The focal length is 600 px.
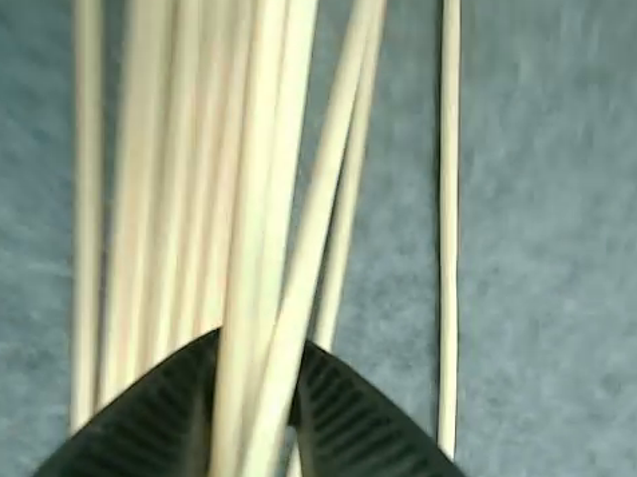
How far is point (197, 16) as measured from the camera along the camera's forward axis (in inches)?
7.76

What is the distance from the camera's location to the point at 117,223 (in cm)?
20.2

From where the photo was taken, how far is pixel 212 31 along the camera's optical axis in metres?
0.195

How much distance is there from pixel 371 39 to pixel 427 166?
1.96 inches

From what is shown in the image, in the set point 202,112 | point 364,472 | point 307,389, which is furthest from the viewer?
point 202,112

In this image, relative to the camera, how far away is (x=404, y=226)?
221 mm

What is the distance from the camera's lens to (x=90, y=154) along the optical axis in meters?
0.199

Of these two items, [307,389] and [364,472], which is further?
[307,389]

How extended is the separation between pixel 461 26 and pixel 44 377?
7.50 inches

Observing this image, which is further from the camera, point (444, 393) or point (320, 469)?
point (444, 393)

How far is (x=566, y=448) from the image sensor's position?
0.233 metres

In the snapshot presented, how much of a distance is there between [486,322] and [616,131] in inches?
3.41

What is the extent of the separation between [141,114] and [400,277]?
108 mm

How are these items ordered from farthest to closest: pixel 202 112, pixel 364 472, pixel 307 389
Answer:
1. pixel 202 112
2. pixel 307 389
3. pixel 364 472

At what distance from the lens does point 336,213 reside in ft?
0.711

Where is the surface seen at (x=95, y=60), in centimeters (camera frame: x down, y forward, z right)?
(-5.9, 20.0, -7.4)

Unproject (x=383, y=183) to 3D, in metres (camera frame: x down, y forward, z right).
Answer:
(-0.020, 0.219, 0.024)

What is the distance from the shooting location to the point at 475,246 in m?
0.224

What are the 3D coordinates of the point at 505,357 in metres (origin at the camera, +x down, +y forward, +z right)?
(0.044, 0.228, 0.069)

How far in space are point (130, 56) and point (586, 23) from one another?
165 millimetres

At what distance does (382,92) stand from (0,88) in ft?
0.426

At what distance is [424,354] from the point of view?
22.3cm

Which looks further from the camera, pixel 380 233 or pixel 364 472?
pixel 380 233
